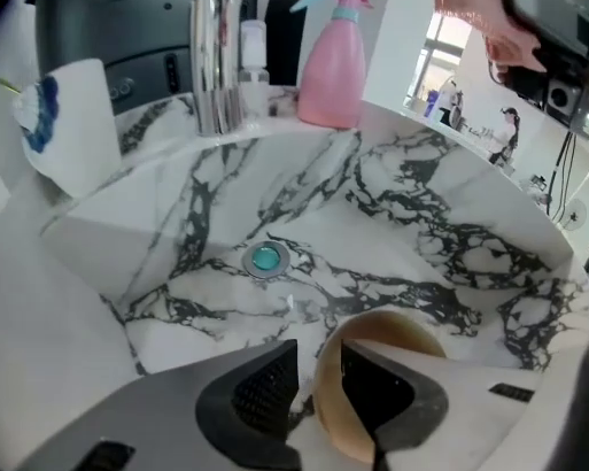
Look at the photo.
Q: Taking 5.2 inches as the threshold, is the spot at pixel 440,203 beyond it from the camera? Answer yes or no.
A: Yes
Q: Estimate how far from the lens the marble sink @ 435,237 is. Tell me briefly.
A: Depth: 8.0 inches.
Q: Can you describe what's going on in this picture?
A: A gripper with black fingertips reaches into a white basin with dark marble veining, where a tan, rounded object sits near the fingertips. Along the back edge are a shiny metal faucet, a pink spray bottle and a white cup with a blue decoration. A bright room with a window and a person with dark hair can be seen in the background.
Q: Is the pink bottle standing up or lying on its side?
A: Standing upright
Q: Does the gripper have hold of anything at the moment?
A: It doesn't appear to be gripping anything, as there is a gap between its two black fingertips, though a tan rounded object is right behind them.
